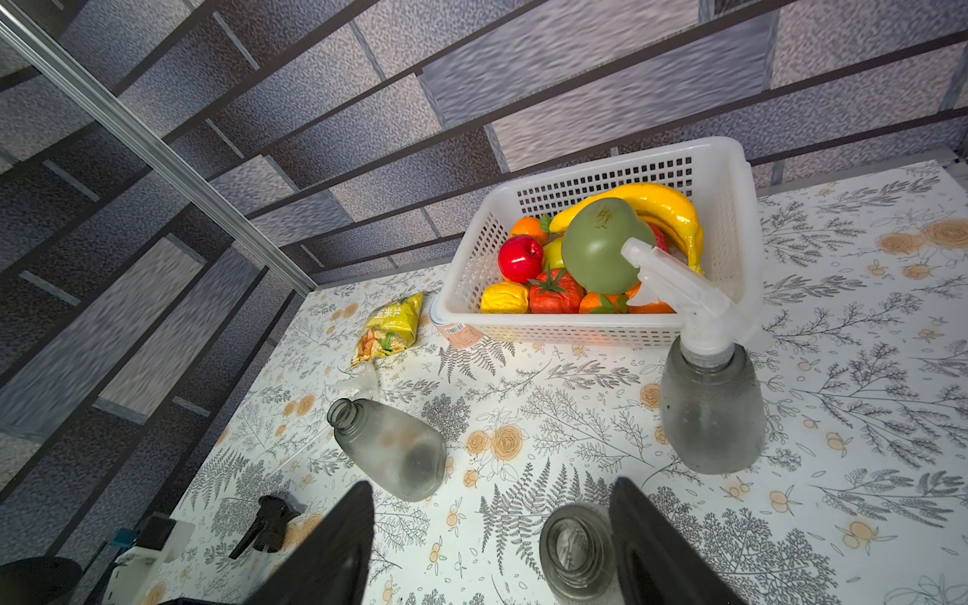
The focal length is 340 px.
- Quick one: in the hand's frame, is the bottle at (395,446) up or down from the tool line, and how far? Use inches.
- Down 7.6 inches
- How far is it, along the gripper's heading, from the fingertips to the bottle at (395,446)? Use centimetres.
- 19.2 centimetres
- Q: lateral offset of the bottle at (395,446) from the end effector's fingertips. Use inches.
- Left 3.9 inches
